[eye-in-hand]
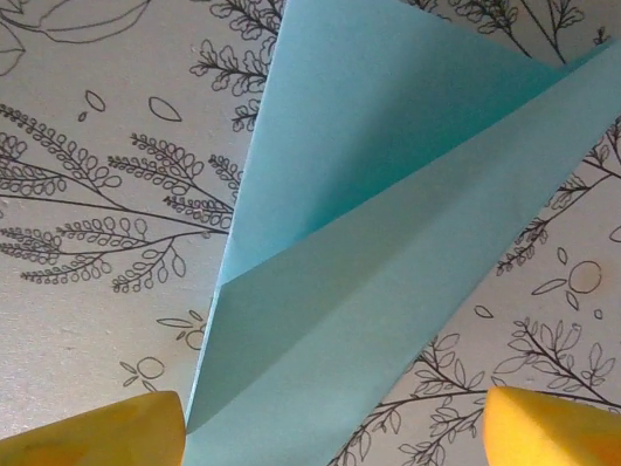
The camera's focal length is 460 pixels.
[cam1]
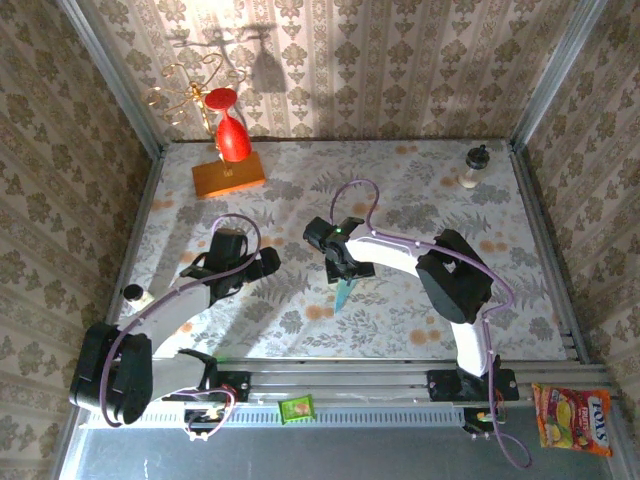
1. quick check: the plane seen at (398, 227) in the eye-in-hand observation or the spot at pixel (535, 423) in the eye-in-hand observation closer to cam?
the spot at pixel (535, 423) in the eye-in-hand observation
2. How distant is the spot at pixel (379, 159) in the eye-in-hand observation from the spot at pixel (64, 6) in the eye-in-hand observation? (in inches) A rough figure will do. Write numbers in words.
three inches
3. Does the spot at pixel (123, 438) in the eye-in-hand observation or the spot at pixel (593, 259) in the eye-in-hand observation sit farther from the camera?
the spot at pixel (593, 259) in the eye-in-hand observation
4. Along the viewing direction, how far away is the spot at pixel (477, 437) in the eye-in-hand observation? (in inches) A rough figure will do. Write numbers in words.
five inches
